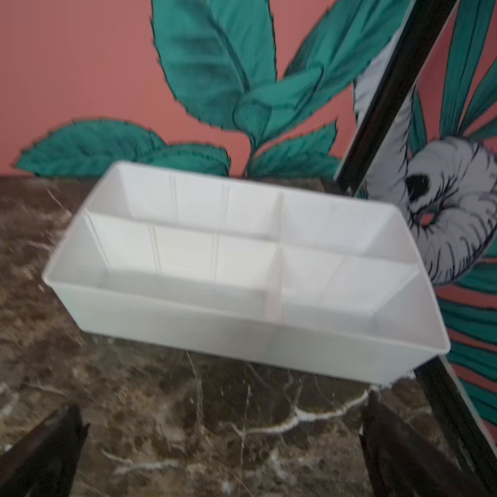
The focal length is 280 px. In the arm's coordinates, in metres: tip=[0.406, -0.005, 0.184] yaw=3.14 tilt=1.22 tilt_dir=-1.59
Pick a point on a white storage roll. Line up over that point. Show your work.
White storage roll: at (213, 331)
Where the gripper would land: (208, 479)
Gap right in the image: about 0.000 m
Gap up in the image: about 0.086 m
Image right, in the arm's axes = (cos(yaw), sin(yaw)) = (cos(3.14), sin(3.14)) = (-1.000, 0.002)
Image up, in the arm's axes = (-sin(yaw), cos(yaw)) = (-0.002, -1.000)
Move = gap right * image right + gap up * image up = 0.000 * (-1.000, 0.002) + 0.086 * (-0.002, -1.000) = (0.000, -0.086) m
New position = tip + move = (0.406, -0.005) + (0.000, -0.086) = (0.406, -0.091) m
Distance to move = sqrt(0.000^2 + (-0.086)^2) = 0.086 m
Lined up to begin with (within 0.02 m)? 0.086 >= 0.02, so no
